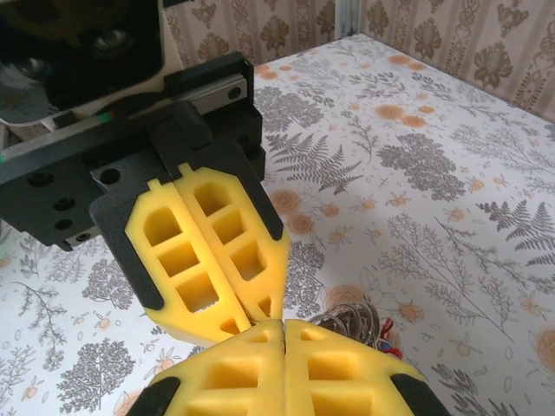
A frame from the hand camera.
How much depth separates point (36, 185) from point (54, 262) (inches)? 10.6 inches
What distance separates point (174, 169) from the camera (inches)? 4.3 inches
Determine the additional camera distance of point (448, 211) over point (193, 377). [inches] 12.2 inches
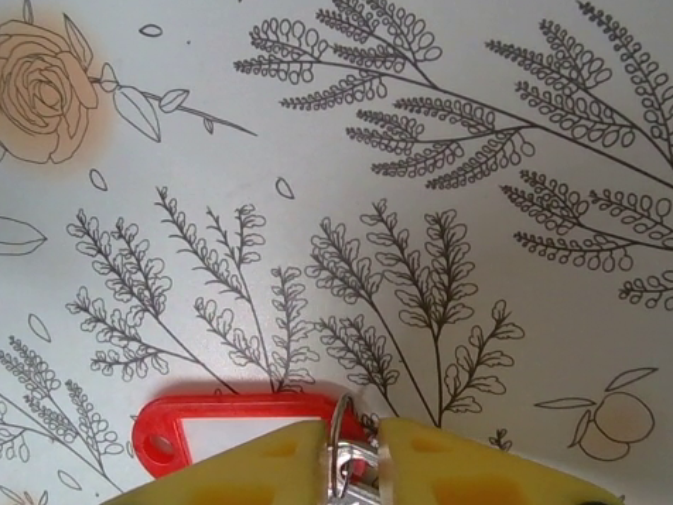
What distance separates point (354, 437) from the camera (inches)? 4.1 inches
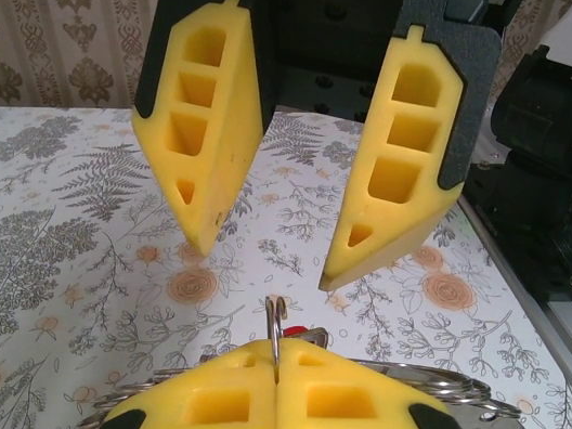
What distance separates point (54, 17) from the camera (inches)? 22.7 inches
